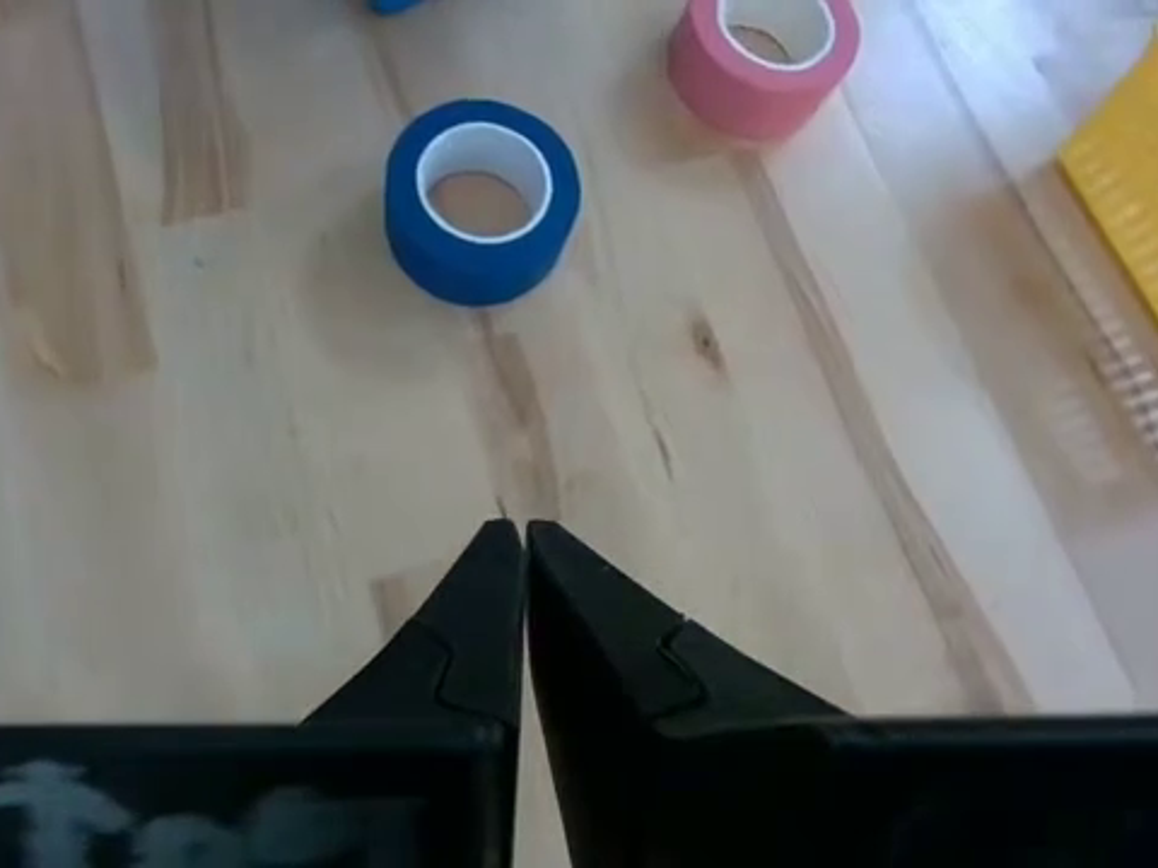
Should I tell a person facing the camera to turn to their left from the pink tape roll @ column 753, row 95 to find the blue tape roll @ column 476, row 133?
No
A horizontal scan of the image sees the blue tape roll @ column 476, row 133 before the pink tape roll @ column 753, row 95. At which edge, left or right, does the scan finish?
Right
